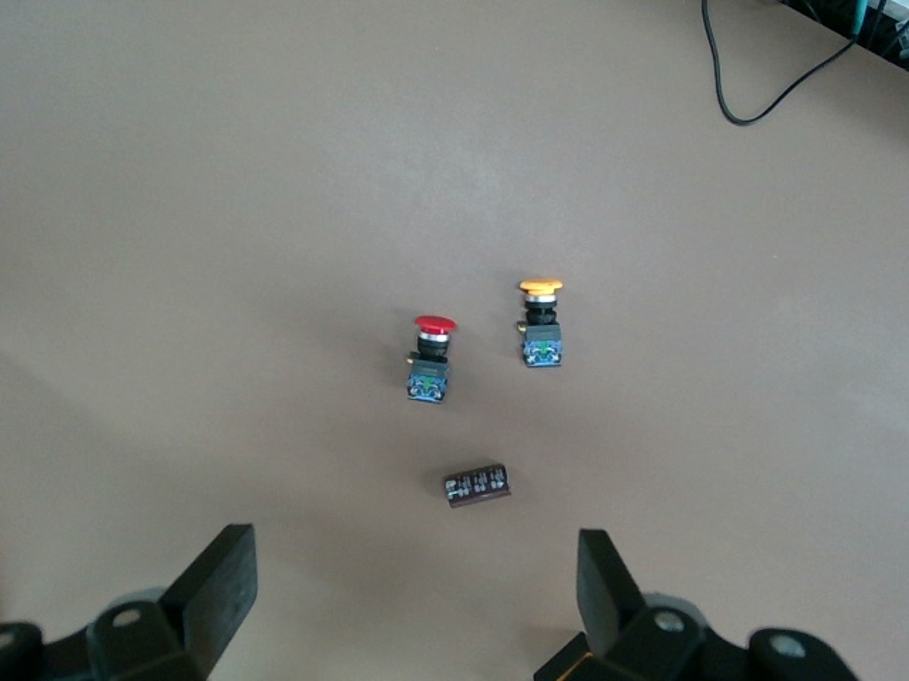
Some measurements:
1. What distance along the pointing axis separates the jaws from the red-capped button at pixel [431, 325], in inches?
13.8
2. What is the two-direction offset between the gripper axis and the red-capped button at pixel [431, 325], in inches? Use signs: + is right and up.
(-0.4, 1.4)
